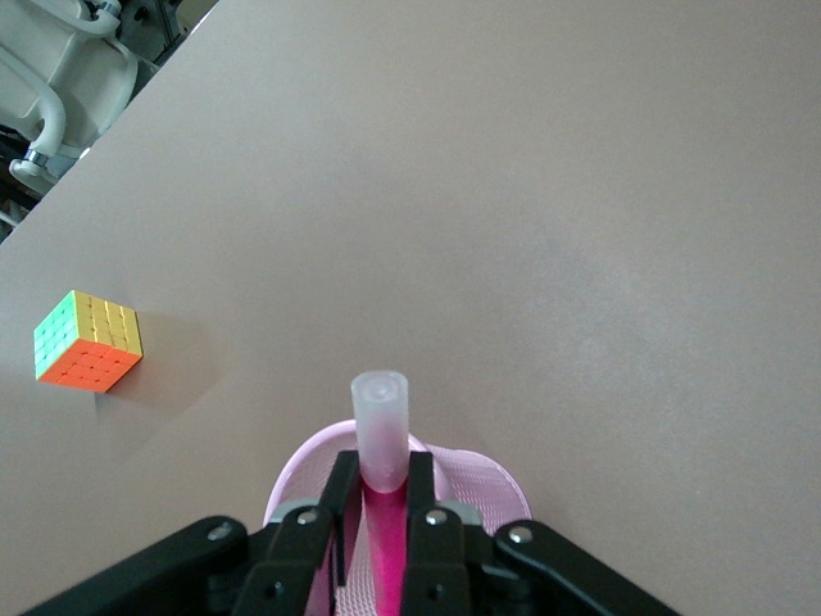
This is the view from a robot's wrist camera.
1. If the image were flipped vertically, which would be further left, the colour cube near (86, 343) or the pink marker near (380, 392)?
the colour cube
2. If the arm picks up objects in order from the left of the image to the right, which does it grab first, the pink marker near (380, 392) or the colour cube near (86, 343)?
the colour cube
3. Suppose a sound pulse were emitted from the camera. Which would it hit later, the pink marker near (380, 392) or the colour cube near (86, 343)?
the colour cube
